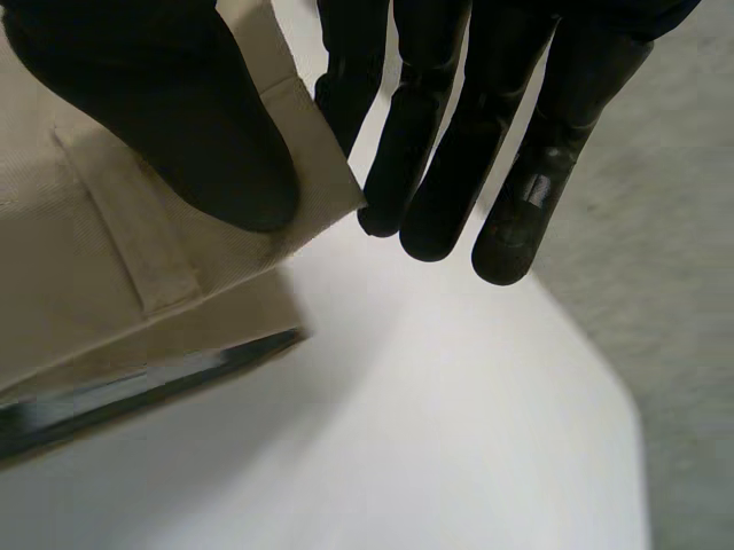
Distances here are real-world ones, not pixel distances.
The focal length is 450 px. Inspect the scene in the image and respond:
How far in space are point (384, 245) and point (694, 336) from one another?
428mm

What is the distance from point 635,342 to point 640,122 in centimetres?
26.7

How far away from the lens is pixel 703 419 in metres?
0.555

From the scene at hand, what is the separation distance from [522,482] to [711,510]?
1.534 ft

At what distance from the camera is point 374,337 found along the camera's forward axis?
282mm

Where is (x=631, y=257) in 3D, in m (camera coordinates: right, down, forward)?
(0.322, -0.017, 0.539)

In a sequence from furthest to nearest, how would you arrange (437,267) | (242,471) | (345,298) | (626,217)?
(626,217) → (437,267) → (345,298) → (242,471)

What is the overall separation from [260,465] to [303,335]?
0.242 feet

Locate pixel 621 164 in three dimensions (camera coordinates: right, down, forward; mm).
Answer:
(296, -123, 514)

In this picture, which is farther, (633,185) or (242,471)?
(633,185)

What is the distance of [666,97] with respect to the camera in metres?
0.475

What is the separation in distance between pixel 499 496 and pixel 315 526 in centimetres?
14.4

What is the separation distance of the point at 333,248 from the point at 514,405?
0.619ft

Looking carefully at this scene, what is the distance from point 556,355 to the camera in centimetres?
46.6

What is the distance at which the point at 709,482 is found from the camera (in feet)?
1.878

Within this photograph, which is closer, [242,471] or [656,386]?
[242,471]

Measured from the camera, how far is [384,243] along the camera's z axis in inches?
14.00

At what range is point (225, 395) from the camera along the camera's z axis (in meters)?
0.199

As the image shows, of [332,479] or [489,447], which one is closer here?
[332,479]

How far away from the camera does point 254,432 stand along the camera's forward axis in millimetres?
198

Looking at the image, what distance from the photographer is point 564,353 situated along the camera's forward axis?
485 mm

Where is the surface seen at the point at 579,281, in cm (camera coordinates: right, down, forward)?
(27.7, 1.3, 57.6)

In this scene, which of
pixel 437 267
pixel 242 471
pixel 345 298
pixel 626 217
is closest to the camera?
pixel 242 471
